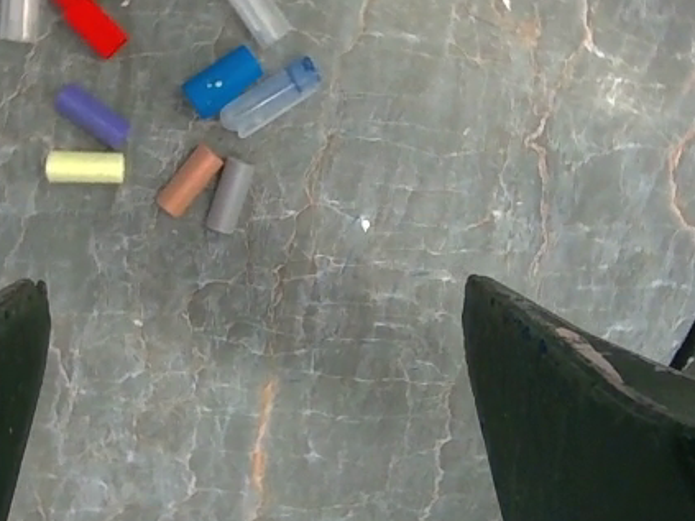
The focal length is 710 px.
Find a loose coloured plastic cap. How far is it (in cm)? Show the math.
Position in the image: (219, 82)
Edge pixels: (191, 106), (256, 56)
Apparent span = √((256 - 191)² + (106 - 56)²) = 82 px
Real span ≈ 3.2 cm
Distance from the camera = focal length · real span / apparent span = 710 · 3.2 / 82 = 27.7 cm
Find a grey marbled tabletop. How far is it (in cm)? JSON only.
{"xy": [477, 56], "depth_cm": 30.0}
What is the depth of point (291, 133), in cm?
30.0
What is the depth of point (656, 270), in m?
0.319
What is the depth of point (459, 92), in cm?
30.2
